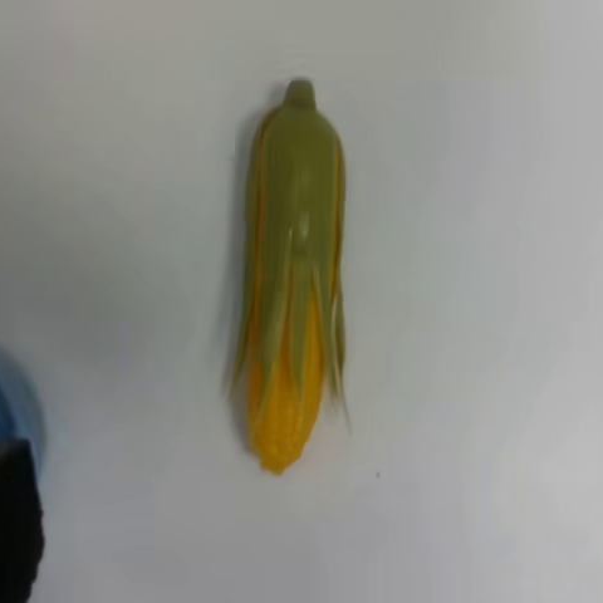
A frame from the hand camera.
### From the tips of the fingers, how far forward along the approach axis is the corn at column 293, row 264, in inches? No need to be exact. Tell me briefly.
Estimated 10 in.

